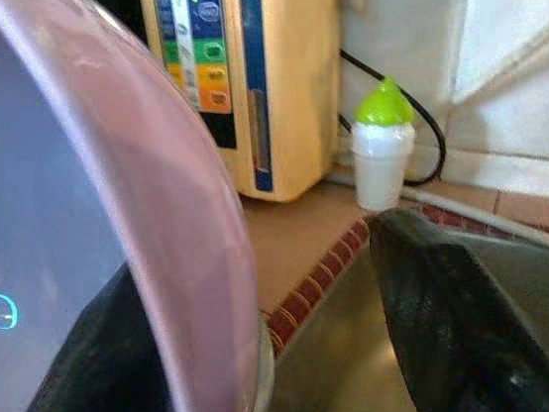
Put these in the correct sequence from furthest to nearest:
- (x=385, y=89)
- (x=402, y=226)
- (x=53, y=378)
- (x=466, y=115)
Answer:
1. (x=466, y=115)
2. (x=385, y=89)
3. (x=402, y=226)
4. (x=53, y=378)

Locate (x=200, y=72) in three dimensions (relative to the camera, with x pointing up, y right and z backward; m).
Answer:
(0.113, -0.063, -0.331)

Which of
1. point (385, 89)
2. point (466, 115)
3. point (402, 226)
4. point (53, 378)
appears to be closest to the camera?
point (53, 378)

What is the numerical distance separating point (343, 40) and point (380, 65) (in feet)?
0.16

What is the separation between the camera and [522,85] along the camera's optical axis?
0.36 m

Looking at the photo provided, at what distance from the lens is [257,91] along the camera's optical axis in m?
0.31

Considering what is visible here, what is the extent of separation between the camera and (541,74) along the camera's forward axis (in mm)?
353

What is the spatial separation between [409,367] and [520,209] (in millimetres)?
347

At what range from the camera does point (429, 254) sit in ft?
0.24

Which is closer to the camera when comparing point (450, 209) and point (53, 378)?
point (53, 378)

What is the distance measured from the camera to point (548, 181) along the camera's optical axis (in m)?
0.38

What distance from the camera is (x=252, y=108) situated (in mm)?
322

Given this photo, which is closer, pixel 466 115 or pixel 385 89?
pixel 385 89

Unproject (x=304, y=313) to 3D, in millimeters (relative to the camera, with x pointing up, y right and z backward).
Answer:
(-71, 20, -267)

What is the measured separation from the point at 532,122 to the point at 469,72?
2.84 inches

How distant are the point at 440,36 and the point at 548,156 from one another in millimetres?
150

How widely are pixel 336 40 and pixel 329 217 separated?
0.575ft

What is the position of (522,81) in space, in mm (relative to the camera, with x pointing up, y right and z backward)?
(111, 222, -361)

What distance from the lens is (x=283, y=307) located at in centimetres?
26.2

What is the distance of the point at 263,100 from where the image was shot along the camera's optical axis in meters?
0.32

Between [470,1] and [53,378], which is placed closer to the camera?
[53,378]

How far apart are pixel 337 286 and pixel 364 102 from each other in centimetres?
15.9

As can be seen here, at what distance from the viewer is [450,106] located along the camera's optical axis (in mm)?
395
